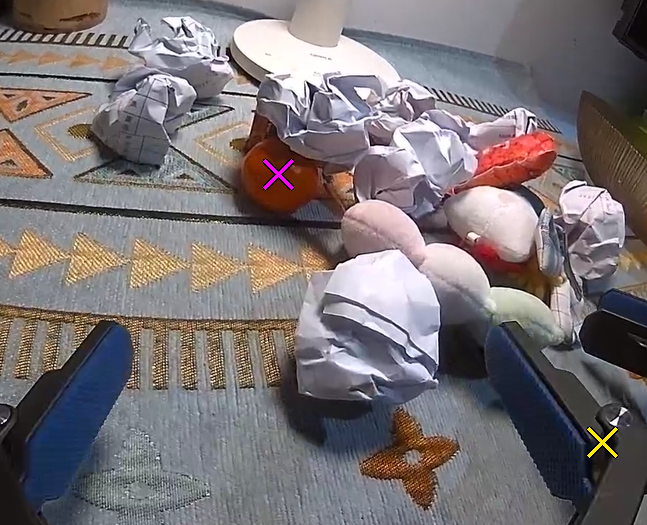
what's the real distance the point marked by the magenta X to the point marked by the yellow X 17.7 centimetres
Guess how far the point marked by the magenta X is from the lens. 20.4 centimetres
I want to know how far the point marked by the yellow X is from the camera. 6.4 centimetres
